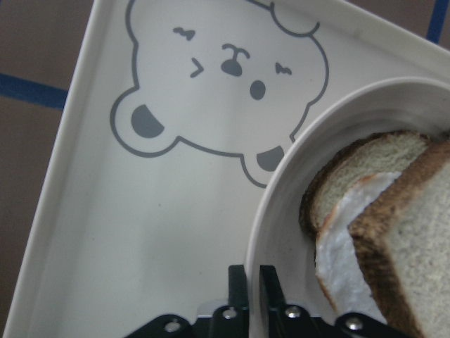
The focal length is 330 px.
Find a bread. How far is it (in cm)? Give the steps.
Location: (384, 151)
Opposite edges: (299, 215), (409, 131)
Span in pixels = √((409 - 299)² + (215 - 131)²) = 138 px
Actual span ≈ 7.7 cm
Distance from the camera = focal length · actual span / span in pixels = 330 · 7.7 / 138 = 18.4 cm
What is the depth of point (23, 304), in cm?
15.1
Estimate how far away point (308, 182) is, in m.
0.19
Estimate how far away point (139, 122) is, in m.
0.17
